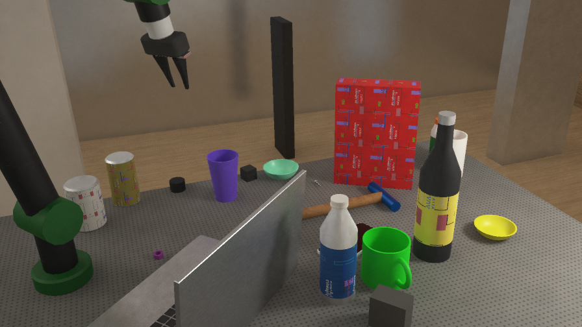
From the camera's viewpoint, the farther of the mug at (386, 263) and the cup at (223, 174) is the cup.
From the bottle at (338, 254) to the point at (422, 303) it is 7in.
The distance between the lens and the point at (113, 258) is 42in.
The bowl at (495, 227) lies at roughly 45in from the camera.
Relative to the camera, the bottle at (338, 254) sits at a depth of 34in.
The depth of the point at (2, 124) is 32in.
